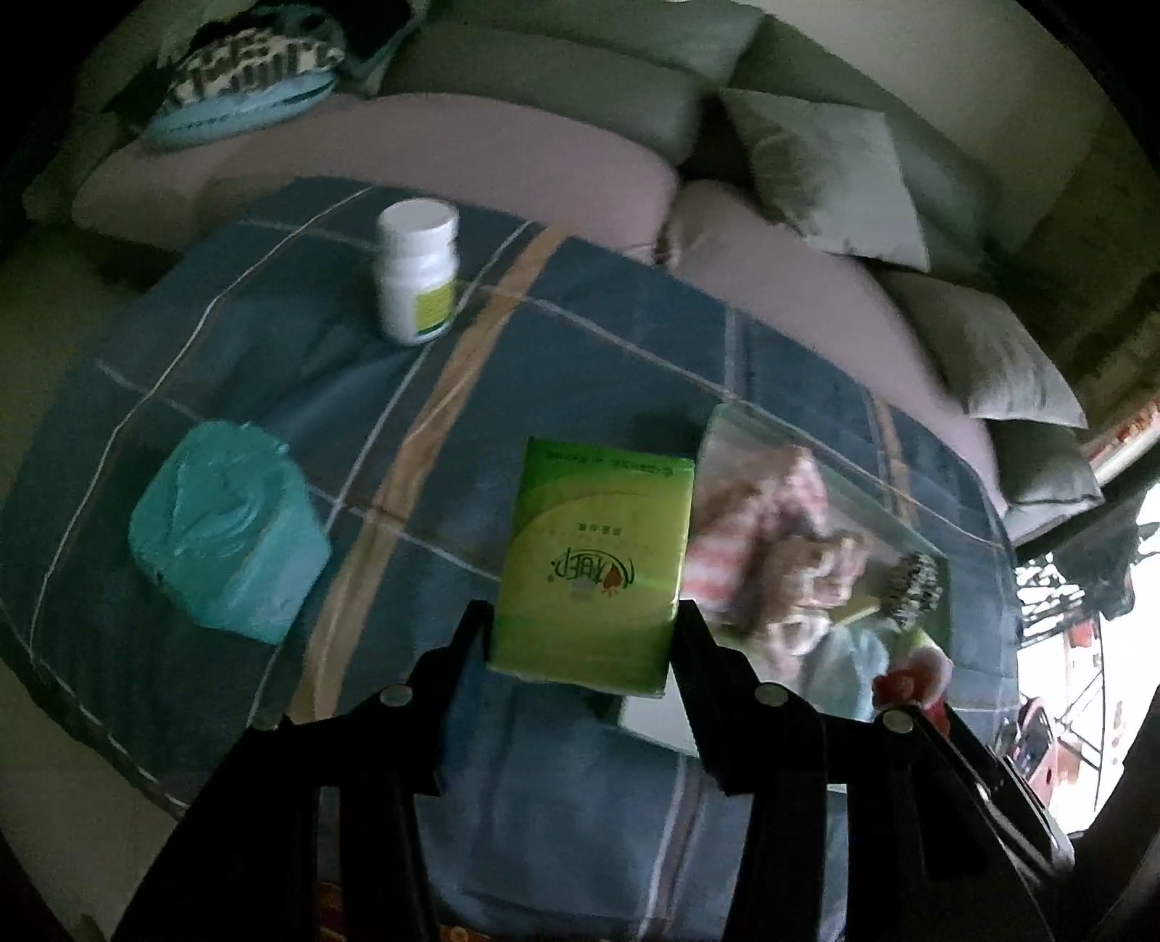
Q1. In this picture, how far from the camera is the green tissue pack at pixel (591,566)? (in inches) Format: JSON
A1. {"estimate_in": 4.2}

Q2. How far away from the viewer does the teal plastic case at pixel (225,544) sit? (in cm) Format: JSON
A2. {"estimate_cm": 13.3}

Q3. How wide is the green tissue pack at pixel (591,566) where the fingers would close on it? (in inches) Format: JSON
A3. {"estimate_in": 1.7}

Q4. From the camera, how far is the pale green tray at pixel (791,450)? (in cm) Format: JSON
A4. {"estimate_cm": 29.7}

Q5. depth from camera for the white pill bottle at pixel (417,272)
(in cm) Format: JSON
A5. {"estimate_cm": 24.6}

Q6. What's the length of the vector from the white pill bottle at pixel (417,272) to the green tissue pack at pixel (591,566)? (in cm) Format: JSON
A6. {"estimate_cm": 23.7}

